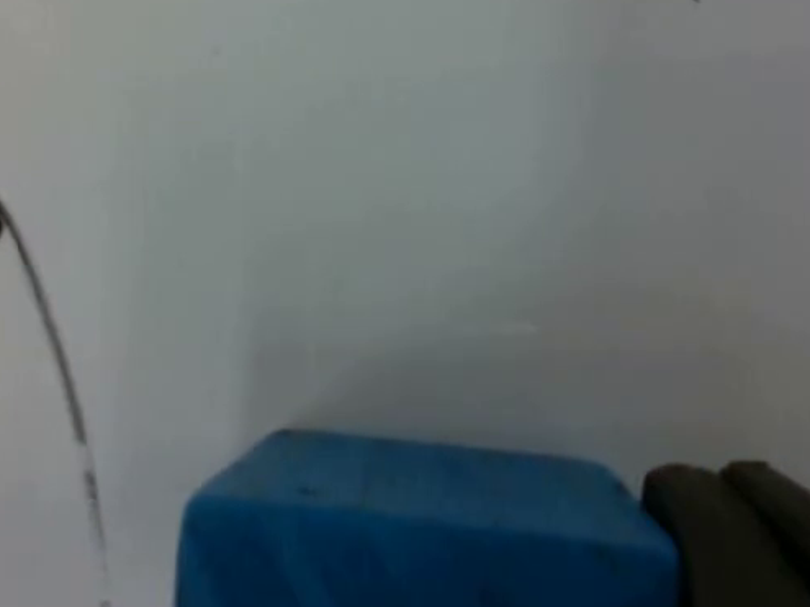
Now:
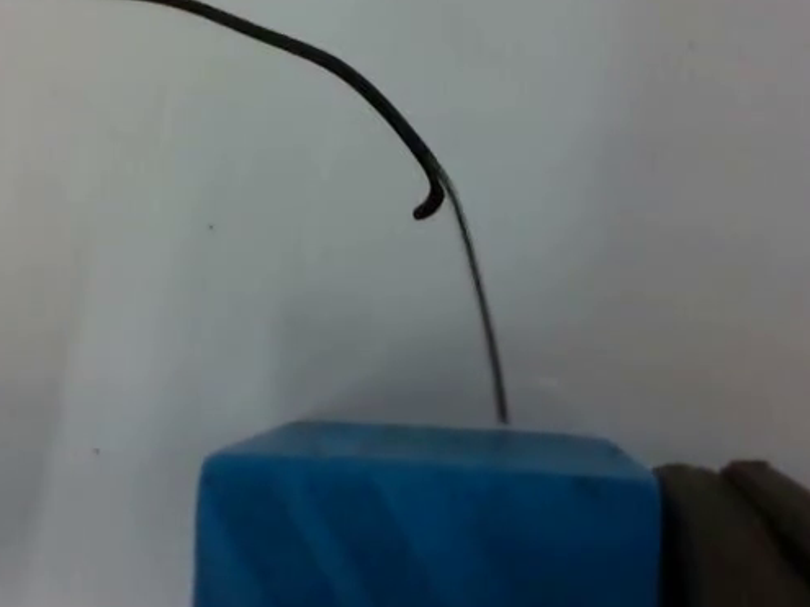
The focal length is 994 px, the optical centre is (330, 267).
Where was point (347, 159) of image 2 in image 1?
out of view
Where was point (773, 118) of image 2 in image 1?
[295, 116]
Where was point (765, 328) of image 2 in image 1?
[307, 323]
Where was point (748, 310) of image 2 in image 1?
[291, 307]
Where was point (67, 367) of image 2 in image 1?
out of view
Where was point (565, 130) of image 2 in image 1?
[106, 147]
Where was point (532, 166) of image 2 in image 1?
[80, 186]
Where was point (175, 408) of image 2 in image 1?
out of view
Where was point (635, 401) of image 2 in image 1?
[197, 409]
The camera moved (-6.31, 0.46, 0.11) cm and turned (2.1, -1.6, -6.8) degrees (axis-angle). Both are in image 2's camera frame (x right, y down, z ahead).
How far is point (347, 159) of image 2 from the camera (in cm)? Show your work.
Same point in image 1: out of view, so can't triangulate
Estimated depth ≈ 15.7 cm
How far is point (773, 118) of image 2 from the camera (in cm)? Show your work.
Same point in image 1: (295, 116)
Lens distortion: small
Corrected for the turn = (295, 116) rotated by (-2.1, 1.6, 6.8) degrees = (339, 152)
Disparity in x = 339 − 773 = -434 px
Pixels from centre = 339 − 330 = 9 px
Depth = (focal length × move right − pixels from centre × move ahead) / disparity = (994 × (-6.31) − 9 × 0.11) / (-434) = (-6272.14 − 0.99) / (-434) = -6273.13 / (-434) = 14.5 cm
